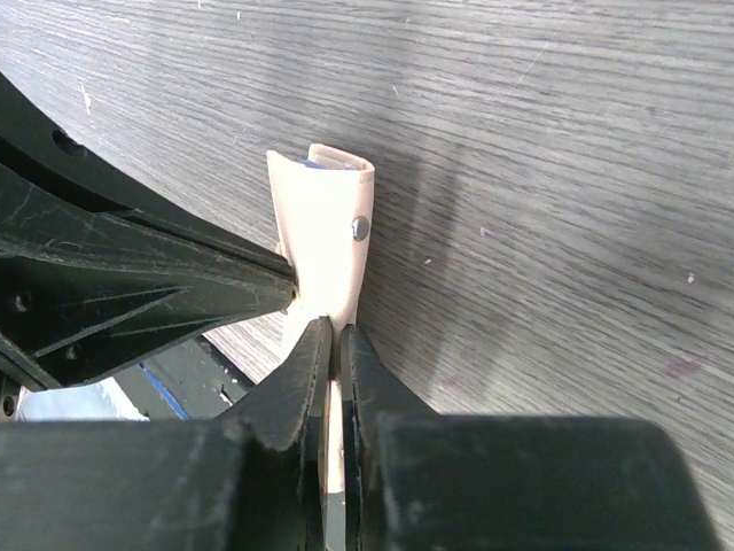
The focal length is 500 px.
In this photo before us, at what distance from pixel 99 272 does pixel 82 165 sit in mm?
29

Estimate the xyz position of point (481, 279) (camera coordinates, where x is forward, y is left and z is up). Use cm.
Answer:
(16.0, -3.6, -0.1)

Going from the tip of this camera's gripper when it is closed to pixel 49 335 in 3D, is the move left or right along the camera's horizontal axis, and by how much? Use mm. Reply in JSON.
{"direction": "left", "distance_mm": 82}

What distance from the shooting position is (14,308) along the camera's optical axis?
5.03 inches

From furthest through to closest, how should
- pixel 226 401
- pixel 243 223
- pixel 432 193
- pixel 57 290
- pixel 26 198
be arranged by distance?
pixel 226 401 → pixel 243 223 → pixel 432 193 → pixel 57 290 → pixel 26 198

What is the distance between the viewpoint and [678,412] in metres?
0.128

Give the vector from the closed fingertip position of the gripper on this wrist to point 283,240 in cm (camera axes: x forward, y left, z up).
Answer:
(2.3, 1.9, 3.0)

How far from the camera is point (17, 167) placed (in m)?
0.115

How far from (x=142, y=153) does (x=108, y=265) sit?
0.208 m

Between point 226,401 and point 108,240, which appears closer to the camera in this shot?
point 108,240

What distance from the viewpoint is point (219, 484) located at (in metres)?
0.033

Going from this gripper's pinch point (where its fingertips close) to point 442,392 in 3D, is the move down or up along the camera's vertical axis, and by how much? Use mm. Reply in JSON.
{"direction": "down", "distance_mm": 24}

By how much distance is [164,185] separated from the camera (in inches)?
11.49

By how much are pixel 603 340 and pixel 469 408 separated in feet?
0.172

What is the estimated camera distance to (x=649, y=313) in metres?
0.129

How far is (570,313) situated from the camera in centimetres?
14.2

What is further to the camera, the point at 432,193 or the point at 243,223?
the point at 243,223

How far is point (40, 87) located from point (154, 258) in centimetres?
39.6

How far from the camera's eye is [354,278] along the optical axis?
138 mm

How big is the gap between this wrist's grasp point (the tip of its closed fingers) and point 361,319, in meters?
0.049

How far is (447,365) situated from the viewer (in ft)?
0.571

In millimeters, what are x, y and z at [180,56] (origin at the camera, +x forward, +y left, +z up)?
(256, 99, 115)

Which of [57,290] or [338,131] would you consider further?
[338,131]

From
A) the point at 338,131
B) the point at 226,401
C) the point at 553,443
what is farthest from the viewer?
the point at 226,401

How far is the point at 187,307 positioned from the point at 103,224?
4.1 centimetres

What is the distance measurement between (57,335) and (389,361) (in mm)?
113

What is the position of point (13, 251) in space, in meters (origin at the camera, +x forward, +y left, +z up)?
(0.105, 0.078, 0.005)
